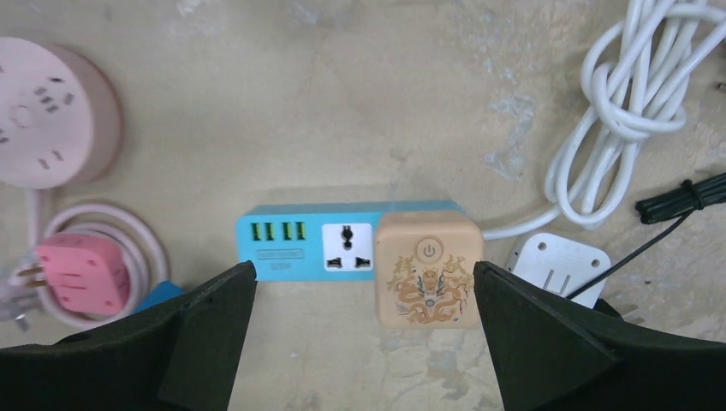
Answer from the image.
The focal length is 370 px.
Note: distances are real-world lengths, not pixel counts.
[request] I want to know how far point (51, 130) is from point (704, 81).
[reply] about 44.1 cm
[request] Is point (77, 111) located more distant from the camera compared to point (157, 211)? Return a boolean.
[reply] false
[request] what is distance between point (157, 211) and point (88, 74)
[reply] about 10.5 cm
